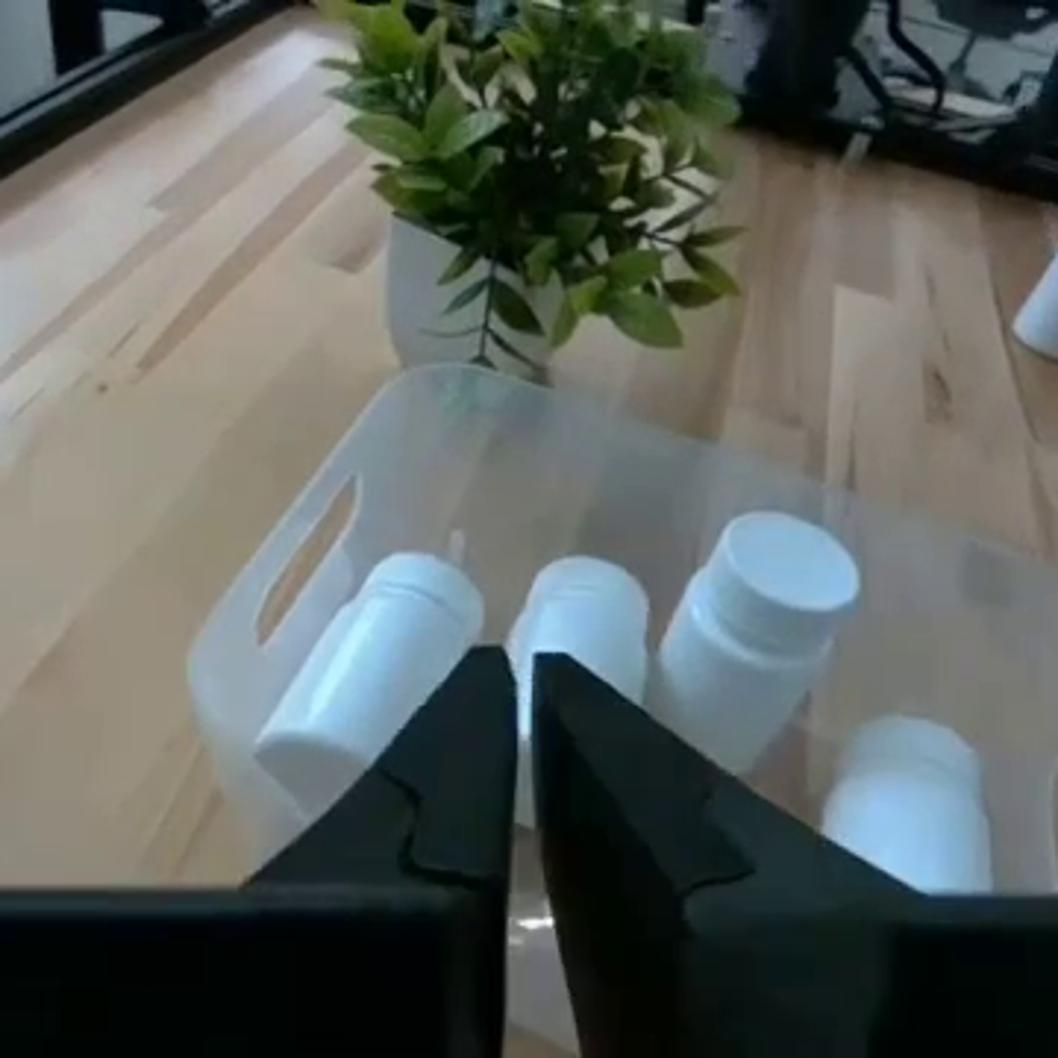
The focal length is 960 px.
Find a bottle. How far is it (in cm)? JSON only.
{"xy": [747, 642], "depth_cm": 24.8}
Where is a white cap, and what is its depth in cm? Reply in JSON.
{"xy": [780, 568], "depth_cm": 24.6}
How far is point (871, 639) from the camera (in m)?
0.329
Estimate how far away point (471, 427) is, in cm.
31.2
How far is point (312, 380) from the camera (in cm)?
38.7
